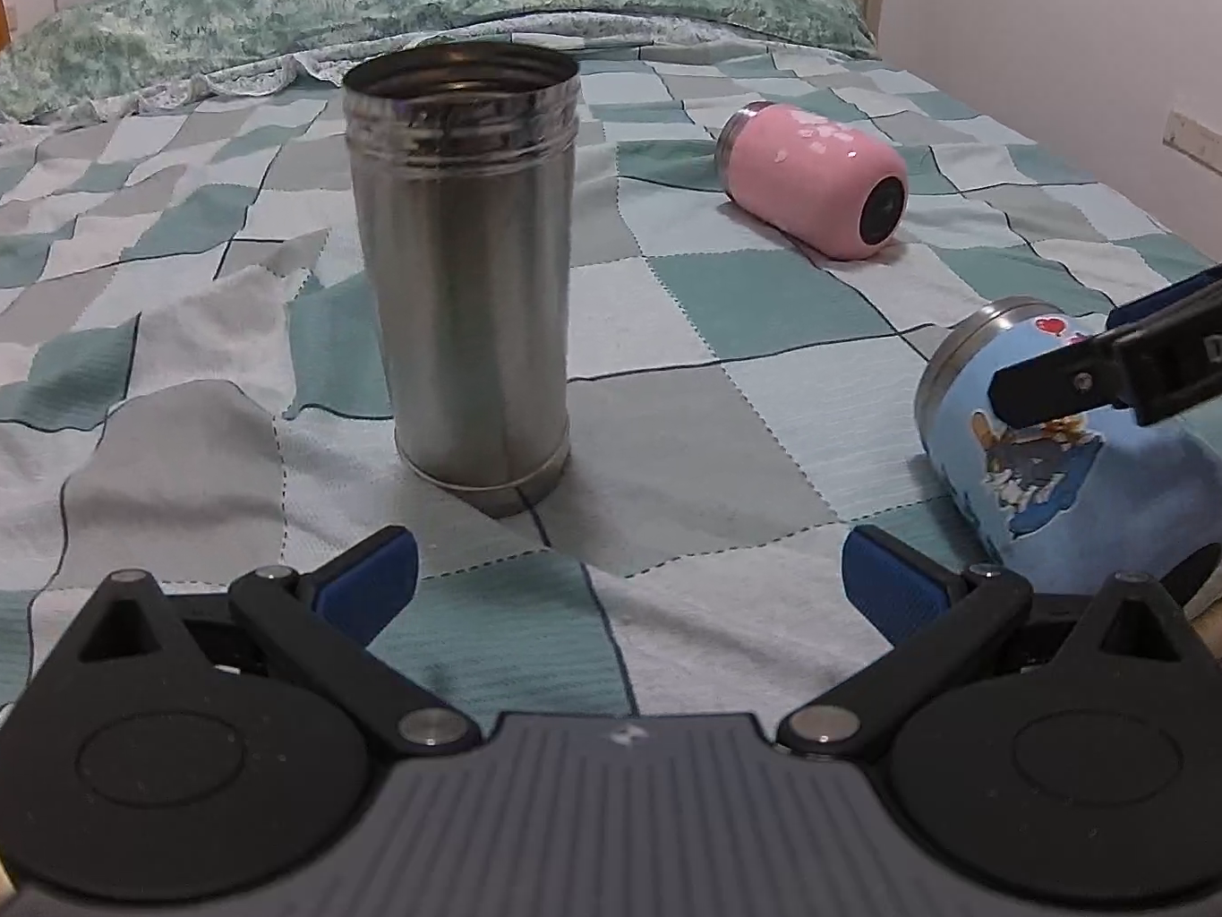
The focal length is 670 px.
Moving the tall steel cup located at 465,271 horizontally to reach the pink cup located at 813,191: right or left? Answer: right
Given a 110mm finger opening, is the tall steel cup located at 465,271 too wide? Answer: No
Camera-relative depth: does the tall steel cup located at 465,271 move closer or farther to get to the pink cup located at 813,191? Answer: farther
